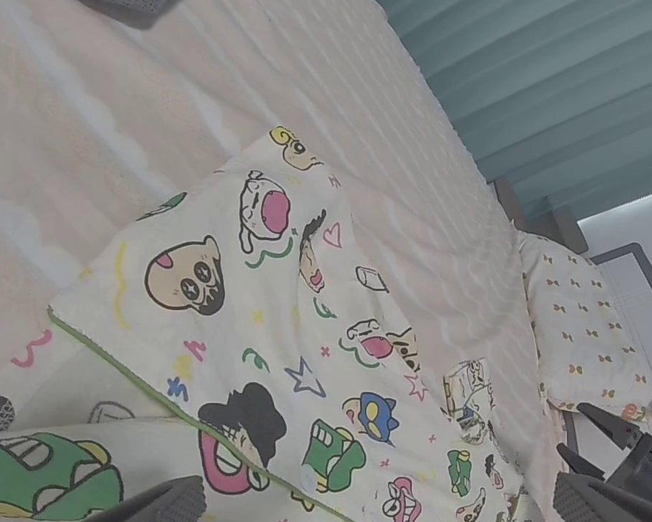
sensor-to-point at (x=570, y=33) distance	1.07 meters
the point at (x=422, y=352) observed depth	0.36 meters
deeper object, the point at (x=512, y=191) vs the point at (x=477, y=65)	the point at (x=512, y=191)
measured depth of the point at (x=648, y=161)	1.26 meters
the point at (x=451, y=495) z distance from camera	0.30 meters
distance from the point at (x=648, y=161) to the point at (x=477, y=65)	0.88 meters
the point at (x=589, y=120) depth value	1.25 meters
